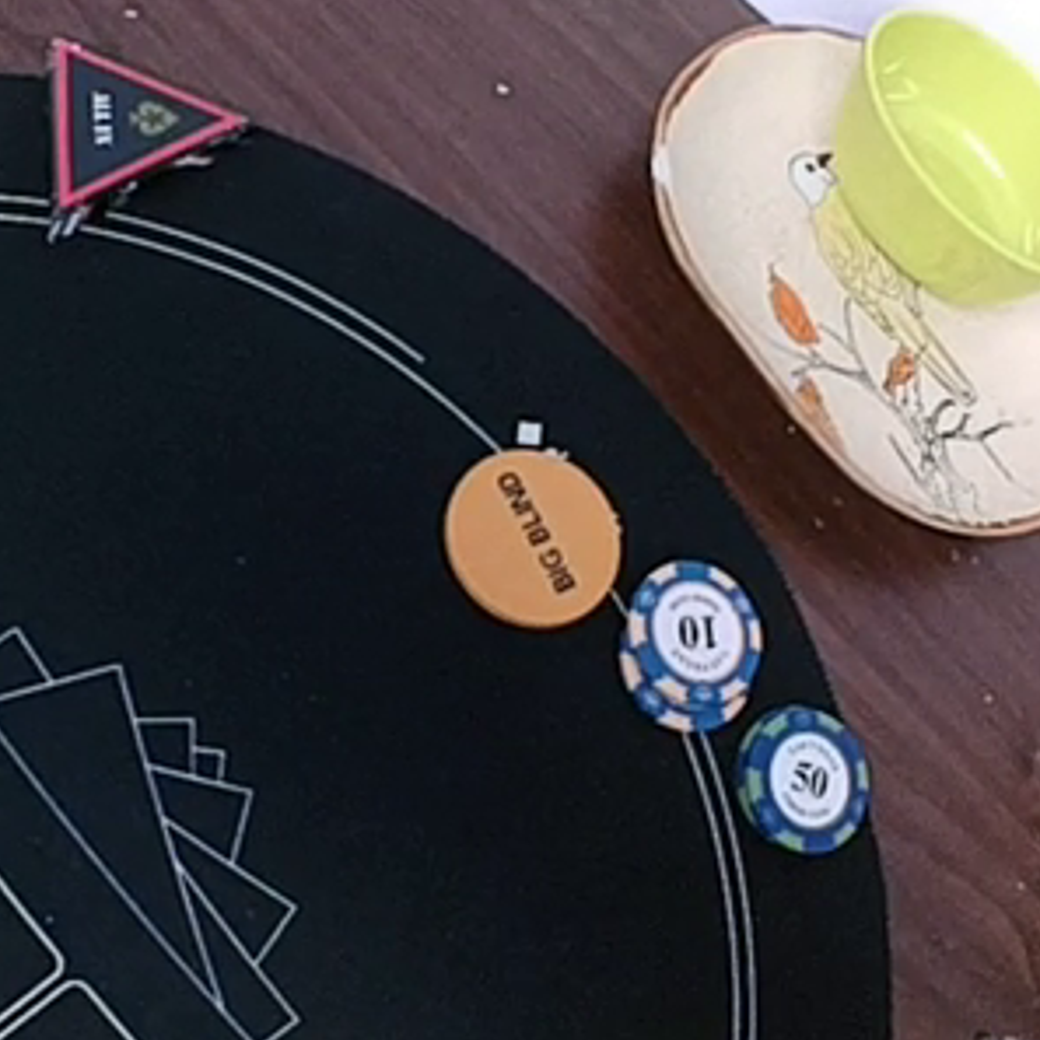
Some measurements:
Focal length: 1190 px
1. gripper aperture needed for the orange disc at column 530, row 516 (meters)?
For the orange disc at column 530, row 516, the width is 0.048 meters.
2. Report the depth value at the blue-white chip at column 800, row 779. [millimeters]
The camera is separated from the blue-white chip at column 800, row 779 by 306 millimeters.
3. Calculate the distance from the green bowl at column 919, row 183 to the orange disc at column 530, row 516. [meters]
The estimated distance from the orange disc at column 530, row 516 to the green bowl at column 919, row 183 is 0.160 meters.
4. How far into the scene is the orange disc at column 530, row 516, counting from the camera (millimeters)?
In this image, the depth of the orange disc at column 530, row 516 is roughly 312 millimeters.
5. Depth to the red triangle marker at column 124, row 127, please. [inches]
The range from the camera to the red triangle marker at column 124, row 127 is 12.2 inches.
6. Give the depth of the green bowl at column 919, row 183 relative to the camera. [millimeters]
The z-distance from the camera to the green bowl at column 919, row 183 is 334 millimeters.
